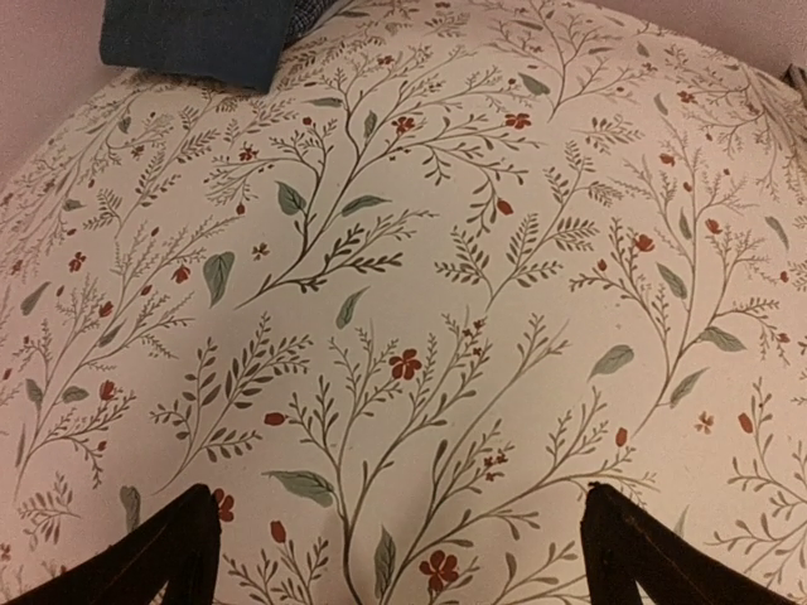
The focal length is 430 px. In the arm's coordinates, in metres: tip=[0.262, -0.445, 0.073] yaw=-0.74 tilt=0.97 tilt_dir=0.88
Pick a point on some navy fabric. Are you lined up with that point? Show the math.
Navy fabric: at (228, 40)
Where the gripper would land if lowered straight down: (413, 517)
Gap right in the picture ≈ -0.145 m
Gap up in the picture ≈ 0.331 m
Picture right, in the arm's axes = (cos(yaw), sin(yaw)) = (cos(-0.74), sin(-0.74)) = (0.738, -0.674)
Picture up, in the arm's axes = (-sin(yaw), cos(yaw)) = (0.674, 0.738)
Move = gap right × picture right + gap up × picture up = -0.145 × (0.738, -0.674) + 0.331 × (0.674, 0.738) = (0.116, 0.342) m
New position = tip + move = (0.262, -0.445) + (0.116, 0.342) = (0.378, -0.103) m
Length of the move = √(0.116² + 0.342²) = 0.361 m
Lined up (within 0.02 m)? 0.361 ≥ 0.02, so no
